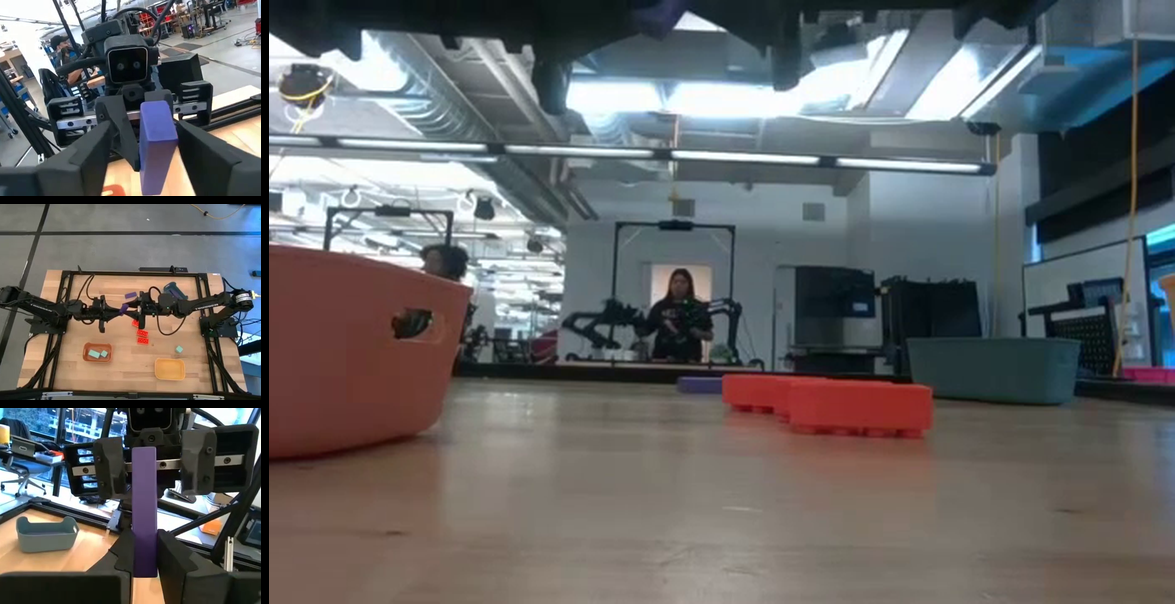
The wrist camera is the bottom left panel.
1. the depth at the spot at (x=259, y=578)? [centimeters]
Estimated at 3.5 cm.
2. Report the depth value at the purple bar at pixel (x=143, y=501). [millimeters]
103 mm from the camera.
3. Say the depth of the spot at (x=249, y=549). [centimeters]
About 301.4 cm from the camera.
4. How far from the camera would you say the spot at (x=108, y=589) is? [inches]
Approximately 1.4 in.
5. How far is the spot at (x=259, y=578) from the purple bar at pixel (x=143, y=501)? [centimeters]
Just about 7.3 cm.
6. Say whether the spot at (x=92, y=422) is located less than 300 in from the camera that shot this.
Yes
